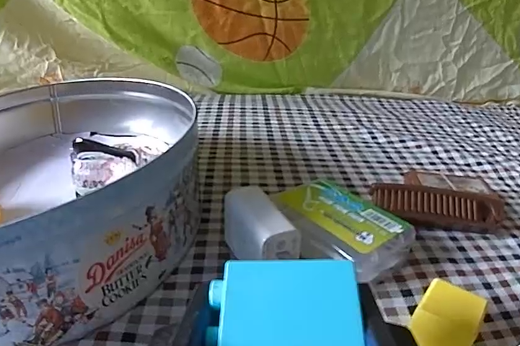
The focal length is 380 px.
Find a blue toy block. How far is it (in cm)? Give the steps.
Position in the image: (290, 330)
Edge pixels: (217, 326), (362, 324)
Apparent size = √((362 - 217)² + (326 - 324)²) = 145 px
Real size ≈ 3.7 cm
Depth = focal length · real size / apparent size = 380 · 3.7 / 145 = 9.7 cm
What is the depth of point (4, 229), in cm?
10.8
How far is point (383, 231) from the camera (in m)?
0.195
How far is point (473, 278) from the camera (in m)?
0.201
